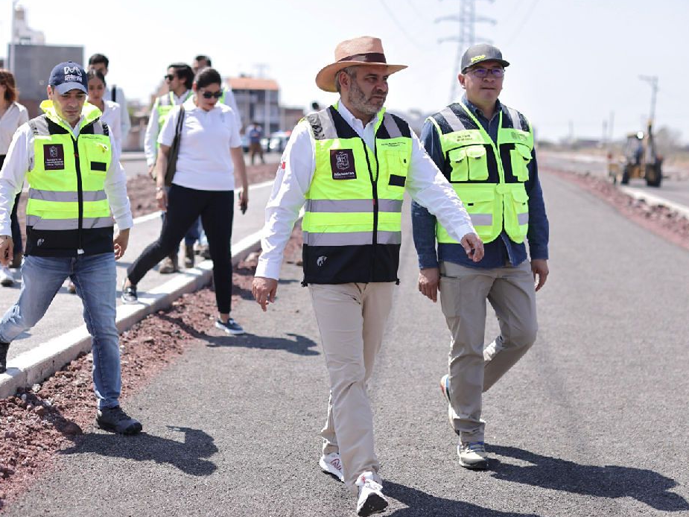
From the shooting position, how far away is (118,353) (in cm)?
597

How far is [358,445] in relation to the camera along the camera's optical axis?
4.65 metres

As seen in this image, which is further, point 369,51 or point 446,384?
point 446,384

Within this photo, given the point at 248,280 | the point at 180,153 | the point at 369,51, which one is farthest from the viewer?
the point at 248,280

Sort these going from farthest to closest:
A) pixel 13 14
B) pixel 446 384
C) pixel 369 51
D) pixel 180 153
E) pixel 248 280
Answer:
1. pixel 13 14
2. pixel 248 280
3. pixel 180 153
4. pixel 446 384
5. pixel 369 51

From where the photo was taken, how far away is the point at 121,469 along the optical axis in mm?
5164

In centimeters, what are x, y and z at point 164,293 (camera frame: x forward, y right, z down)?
(957, -160, 31)

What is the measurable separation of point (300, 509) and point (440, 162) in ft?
6.29

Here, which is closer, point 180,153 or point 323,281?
point 323,281

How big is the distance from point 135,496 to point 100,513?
0.85 ft

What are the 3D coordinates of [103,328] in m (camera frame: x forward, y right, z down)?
(5.91, -1.32, 0.39)

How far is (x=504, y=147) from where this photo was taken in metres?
5.53

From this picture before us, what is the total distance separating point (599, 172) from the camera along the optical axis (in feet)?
205

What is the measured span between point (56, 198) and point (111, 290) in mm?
587

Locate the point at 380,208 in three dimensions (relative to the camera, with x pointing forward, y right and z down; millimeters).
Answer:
(4806, 163, -225)

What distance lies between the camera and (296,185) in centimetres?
475

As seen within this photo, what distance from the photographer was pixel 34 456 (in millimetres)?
5288

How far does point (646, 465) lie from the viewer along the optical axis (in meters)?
5.37

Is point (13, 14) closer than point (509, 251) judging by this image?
No

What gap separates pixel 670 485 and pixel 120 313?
481cm

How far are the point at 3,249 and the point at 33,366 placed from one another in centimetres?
90

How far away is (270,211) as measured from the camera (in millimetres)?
4871

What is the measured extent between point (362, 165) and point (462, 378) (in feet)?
4.59
